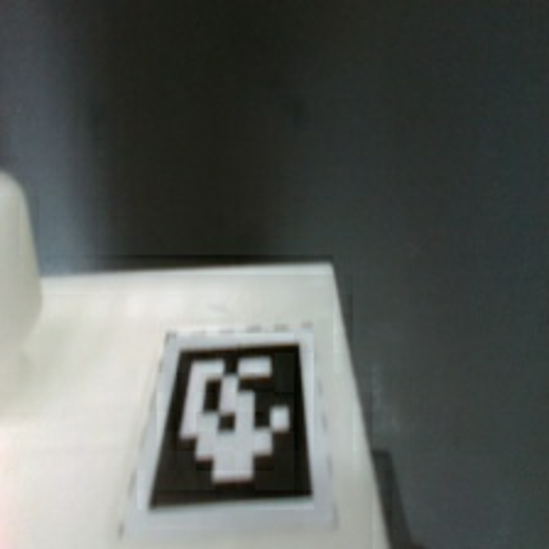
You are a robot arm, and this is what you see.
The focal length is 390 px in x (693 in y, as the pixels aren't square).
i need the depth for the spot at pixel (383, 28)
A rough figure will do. 13 centimetres
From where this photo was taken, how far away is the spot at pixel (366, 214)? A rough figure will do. 14 centimetres
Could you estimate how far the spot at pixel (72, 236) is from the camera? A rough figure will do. 14 centimetres
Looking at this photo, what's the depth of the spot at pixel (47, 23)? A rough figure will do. 12 centimetres
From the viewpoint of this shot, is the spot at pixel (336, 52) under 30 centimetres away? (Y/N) Y
